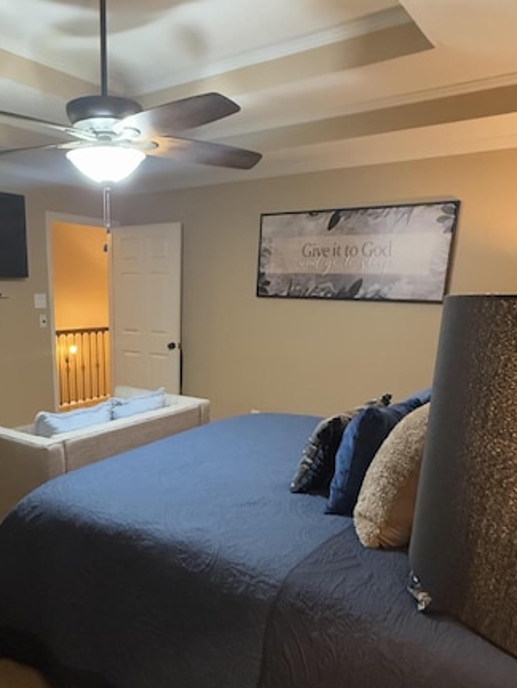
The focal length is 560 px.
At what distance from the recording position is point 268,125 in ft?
13.4

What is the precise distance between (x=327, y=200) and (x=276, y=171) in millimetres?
476

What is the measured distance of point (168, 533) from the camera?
1.76 metres

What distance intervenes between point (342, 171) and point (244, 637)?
12.3 feet

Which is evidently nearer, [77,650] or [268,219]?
[77,650]

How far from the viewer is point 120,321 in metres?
5.64

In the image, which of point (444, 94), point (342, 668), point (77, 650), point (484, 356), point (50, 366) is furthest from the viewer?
point (50, 366)

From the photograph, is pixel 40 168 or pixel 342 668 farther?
pixel 40 168

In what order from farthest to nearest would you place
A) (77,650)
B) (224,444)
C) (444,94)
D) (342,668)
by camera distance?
(444,94) → (224,444) → (77,650) → (342,668)

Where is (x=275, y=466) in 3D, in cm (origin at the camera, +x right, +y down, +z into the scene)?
(6, 57, 251)

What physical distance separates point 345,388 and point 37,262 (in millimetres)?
2966

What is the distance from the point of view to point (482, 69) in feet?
10.7

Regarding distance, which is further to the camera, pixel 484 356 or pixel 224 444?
pixel 224 444

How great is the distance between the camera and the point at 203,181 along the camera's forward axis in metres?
5.09

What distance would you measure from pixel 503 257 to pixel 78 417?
294cm

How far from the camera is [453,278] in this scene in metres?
4.24

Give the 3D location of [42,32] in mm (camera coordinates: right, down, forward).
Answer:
(-1132, -1557, 2994)

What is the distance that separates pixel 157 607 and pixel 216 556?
27 cm

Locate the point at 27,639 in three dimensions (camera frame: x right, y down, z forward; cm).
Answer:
(-91, 117, 193)

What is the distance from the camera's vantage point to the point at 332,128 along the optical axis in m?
3.94

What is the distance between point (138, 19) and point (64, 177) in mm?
2349

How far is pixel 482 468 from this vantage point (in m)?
0.55

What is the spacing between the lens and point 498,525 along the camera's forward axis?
529 millimetres
